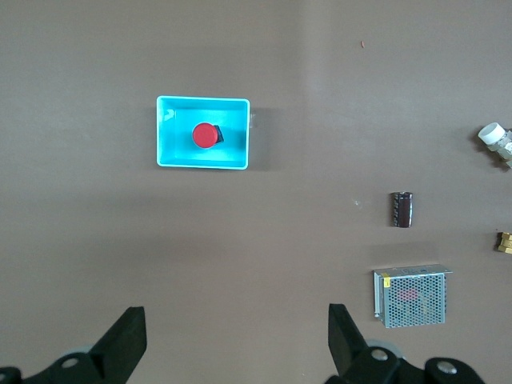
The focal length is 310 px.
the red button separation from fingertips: 35.3 centimeters
